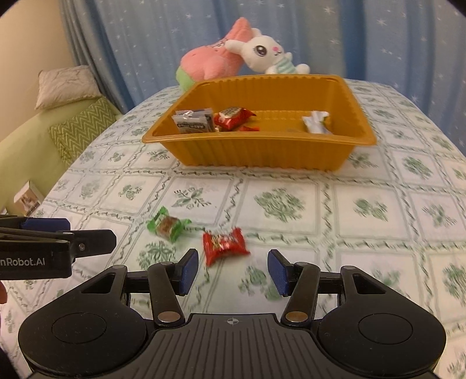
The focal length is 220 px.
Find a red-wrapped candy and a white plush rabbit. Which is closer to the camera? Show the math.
Red-wrapped candy: at (217, 245), depth ≈ 18.2 cm
White plush rabbit: at (262, 54), depth ≈ 39.6 cm
Comparison: 18.2 < 39.6
Closer to the camera: red-wrapped candy
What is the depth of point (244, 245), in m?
0.187
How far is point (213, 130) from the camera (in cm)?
24.1
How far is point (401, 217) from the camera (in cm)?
17.9
